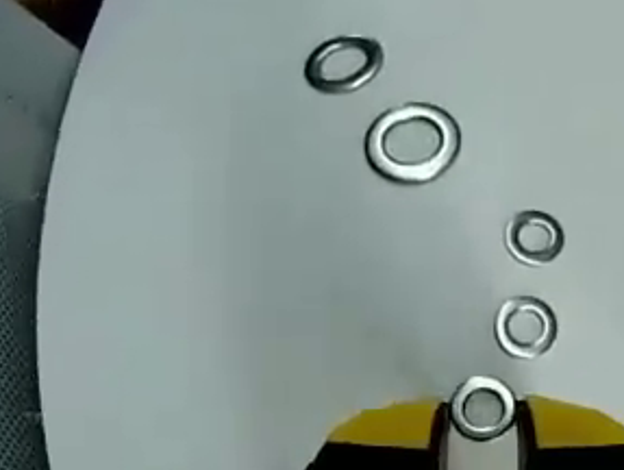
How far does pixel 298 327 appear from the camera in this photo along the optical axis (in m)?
0.154

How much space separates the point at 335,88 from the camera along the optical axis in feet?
0.635

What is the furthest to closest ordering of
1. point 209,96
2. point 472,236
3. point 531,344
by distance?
point 209,96
point 472,236
point 531,344

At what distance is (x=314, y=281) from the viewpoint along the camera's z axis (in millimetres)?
159

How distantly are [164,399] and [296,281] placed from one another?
6.8cm

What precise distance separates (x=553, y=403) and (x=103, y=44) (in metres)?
0.327

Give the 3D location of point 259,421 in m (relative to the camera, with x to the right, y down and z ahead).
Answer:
(-0.021, 0.061, 0.144)

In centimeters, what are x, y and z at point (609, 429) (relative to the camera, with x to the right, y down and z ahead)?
(6.1, 4.5, 7.9)

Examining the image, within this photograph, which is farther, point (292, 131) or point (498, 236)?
point (292, 131)

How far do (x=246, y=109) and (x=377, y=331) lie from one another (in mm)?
117

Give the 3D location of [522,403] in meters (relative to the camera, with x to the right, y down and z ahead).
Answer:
(0.050, 0.044, 0.101)

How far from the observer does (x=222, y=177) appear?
19.1 centimetres

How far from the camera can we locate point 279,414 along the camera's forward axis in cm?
14.3

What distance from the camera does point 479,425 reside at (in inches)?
4.82

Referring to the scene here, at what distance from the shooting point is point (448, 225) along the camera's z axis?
0.153 meters

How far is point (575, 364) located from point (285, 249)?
106mm

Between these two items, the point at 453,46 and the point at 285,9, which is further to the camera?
the point at 285,9

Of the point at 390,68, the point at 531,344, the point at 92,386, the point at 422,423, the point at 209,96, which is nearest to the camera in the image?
the point at 422,423

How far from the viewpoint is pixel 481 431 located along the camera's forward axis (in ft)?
0.398

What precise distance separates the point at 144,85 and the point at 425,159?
0.167 meters

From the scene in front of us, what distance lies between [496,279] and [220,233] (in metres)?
0.104

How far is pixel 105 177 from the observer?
216 millimetres
